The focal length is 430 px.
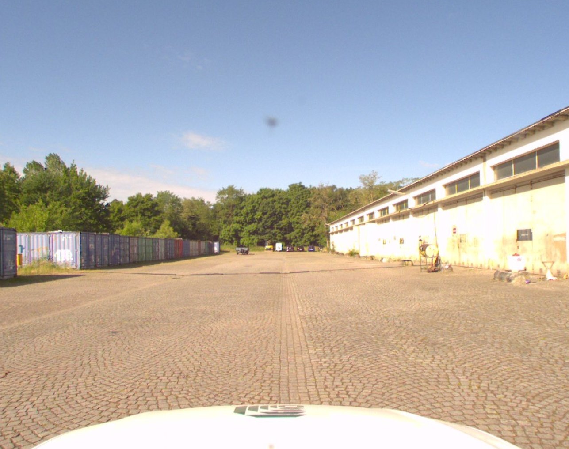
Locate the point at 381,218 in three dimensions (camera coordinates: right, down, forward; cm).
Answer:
(934, -48, 4241)

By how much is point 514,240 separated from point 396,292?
8.61 m

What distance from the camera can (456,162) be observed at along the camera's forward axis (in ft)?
76.8

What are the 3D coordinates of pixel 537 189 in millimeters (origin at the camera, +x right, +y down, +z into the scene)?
(9669, -1308, 17093)

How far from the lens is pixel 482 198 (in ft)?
71.0

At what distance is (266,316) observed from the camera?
9491mm

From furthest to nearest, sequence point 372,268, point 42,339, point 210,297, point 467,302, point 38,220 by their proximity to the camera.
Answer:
point 38,220, point 372,268, point 210,297, point 467,302, point 42,339

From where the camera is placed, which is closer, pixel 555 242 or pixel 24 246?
pixel 555 242

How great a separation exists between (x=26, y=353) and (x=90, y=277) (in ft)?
60.0

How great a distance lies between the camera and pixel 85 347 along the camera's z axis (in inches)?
253

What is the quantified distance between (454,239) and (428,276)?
7.53 metres

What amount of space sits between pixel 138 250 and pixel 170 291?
26.6 meters

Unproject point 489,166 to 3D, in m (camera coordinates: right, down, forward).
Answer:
(9.45, -2.60, 20.59)

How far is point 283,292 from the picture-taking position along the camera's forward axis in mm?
14838

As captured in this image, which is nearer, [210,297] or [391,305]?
[391,305]

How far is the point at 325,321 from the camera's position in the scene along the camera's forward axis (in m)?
8.68

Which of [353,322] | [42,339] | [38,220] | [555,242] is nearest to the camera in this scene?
[42,339]

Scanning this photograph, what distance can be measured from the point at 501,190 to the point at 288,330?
51.0ft

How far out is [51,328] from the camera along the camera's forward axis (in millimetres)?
8178

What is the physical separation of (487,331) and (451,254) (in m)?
19.5

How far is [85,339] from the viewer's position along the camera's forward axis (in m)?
7.02

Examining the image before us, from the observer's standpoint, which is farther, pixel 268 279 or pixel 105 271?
pixel 105 271

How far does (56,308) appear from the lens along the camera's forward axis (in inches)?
454
